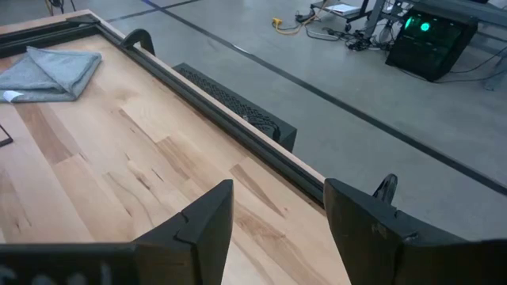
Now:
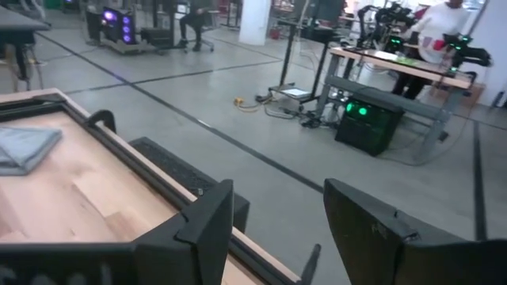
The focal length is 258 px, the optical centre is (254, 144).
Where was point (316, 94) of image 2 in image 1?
[367, 9]
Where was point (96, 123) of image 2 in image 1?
[133, 45]
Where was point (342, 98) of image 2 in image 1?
[400, 12]
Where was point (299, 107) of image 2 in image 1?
[345, 26]
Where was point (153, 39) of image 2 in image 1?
out of view
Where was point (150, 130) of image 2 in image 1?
[188, 57]
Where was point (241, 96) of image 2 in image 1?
[279, 17]
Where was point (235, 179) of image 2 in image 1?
[276, 107]
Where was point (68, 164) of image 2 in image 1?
[112, 89]
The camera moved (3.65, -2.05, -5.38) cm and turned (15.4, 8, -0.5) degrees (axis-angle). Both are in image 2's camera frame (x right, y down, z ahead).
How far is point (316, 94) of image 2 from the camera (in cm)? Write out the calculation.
Match in image 1: (367, 9)
Lens distortion: small
With the camera's turn undone = (367, 9) rotated by (-15.4, -8, 0.5) degrees = (319, 93)
Disparity in x = 319 - 316 = 3 px, too small to triangulate
Depth ≈ 349.2 cm
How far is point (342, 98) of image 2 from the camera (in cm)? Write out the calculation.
Match in image 1: (400, 12)
Lens distortion: small
With the camera's turn undone = (400, 12) rotated by (-15.4, -8, 0.5) degrees = (346, 97)
Disparity in x = 346 - 342 = 4 px, too small to triangulate
Depth ≈ 295.2 cm
